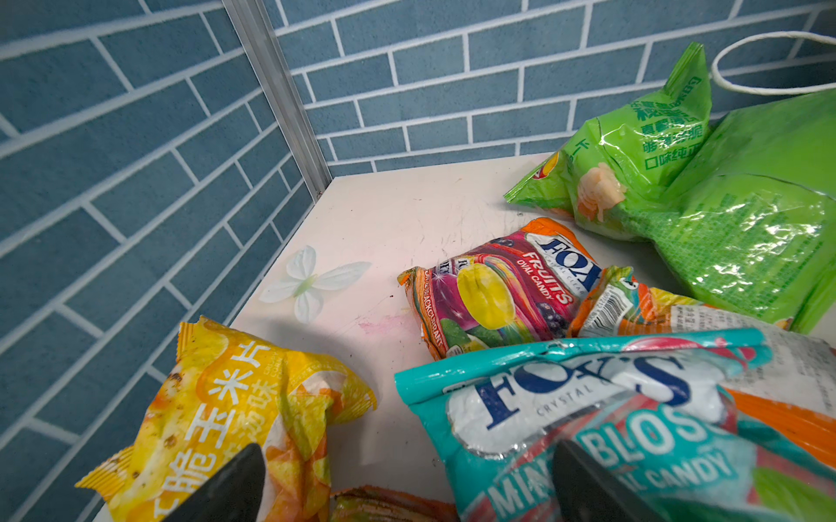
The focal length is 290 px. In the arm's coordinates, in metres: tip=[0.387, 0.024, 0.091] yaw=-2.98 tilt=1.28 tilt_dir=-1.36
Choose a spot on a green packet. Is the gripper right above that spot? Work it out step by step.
Green packet: pixel (622, 158)
Going straight down, the gripper lands at: (436, 505)
Offset right in the image ≈ 0.155 m
Offset up in the image ≈ 0.176 m
Image right, in the arm's axes = (cos(yaw), sin(yaw)) = (cos(-2.98), sin(-2.98)) = (-0.987, -0.161)
Image up, in the arm's axes = (-sin(yaw), cos(yaw)) = (0.161, -0.987)
Move = offset right × image right + offset up × image up = 0.155 × (-0.987, -0.161) + 0.176 × (0.161, -0.987) = (-0.125, -0.199) m
New position = tip + move = (0.387, 0.024) + (-0.125, -0.199) = (0.262, -0.175) m
Distance to move = √((-0.125)² + (-0.199)²) = 0.235 m
Lined up (within 0.02 m)? 0.235 ≥ 0.02, so no
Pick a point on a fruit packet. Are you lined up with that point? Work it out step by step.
Fruit packet: pixel (503, 294)
Going straight down, the gripper lands at: (436, 505)
Offset right in the image ≈ 0.052 m
Offset up in the image ≈ 0.092 m
Image right, in the arm's axes = (cos(yaw), sin(yaw)) = (cos(-2.98), sin(-2.98)) = (-0.987, -0.161)
Image up, in the arm's axes = (-sin(yaw), cos(yaw)) = (0.161, -0.987)
Move = offset right × image right + offset up × image up = 0.052 × (-0.987, -0.161) + 0.092 × (0.161, -0.987) = (-0.037, -0.099) m
New position = tip + move = (0.387, 0.024) + (-0.037, -0.099) = (0.350, -0.075) m
Distance to move = √((-0.037)² + (-0.099)²) = 0.106 m
Lined up (within 0.02 m)? 0.106 ≥ 0.02, so no
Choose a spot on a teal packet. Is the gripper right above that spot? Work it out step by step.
Teal packet: pixel (628, 396)
Going straight down, the gripper lands at: (436, 505)
Offset right in the image ≈ 0.068 m
Offset up in the image ≈ 0.007 m
Image right, in the arm's axes = (cos(yaw), sin(yaw)) = (cos(-2.98), sin(-2.98)) = (-0.987, -0.161)
Image up, in the arm's axes = (-sin(yaw), cos(yaw)) = (0.161, -0.987)
Move = offset right × image right + offset up × image up = 0.068 × (-0.987, -0.161) + 0.007 × (0.161, -0.987) = (-0.066, -0.018) m
New position = tip + move = (0.387, 0.024) + (-0.066, -0.018) = (0.321, 0.006) m
Distance to move = √((-0.066)² + (-0.018)²) = 0.068 m
Lined up (within 0.02 m)? 0.068 ≥ 0.02, so no
